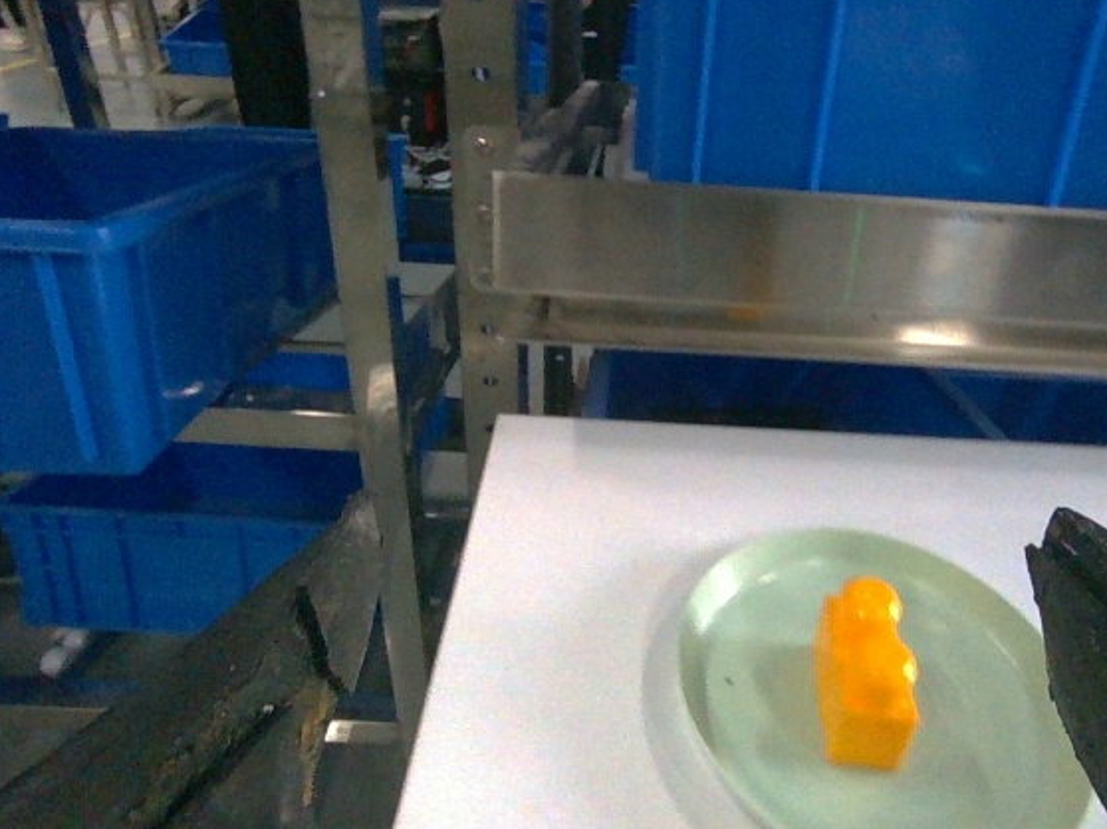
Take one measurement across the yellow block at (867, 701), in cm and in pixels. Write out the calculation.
Physical size ≈ 7.7 cm
Edges: (860, 578), (872, 768)
Size in the image = √((872 − 860)² + (768 − 578)²) = 190 px
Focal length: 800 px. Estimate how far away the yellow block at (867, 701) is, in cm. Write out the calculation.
Depth = focal length × physical size / size in the image = 800 × 7.7 / 190 = 32.4 cm
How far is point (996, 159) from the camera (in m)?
0.433
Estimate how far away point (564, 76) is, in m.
1.052
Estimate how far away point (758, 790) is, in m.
0.323
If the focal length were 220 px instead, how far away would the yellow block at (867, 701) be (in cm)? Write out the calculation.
Depth = focal length × physical size / size in the image = 220 × 7.7 / 190 = 8.9 cm
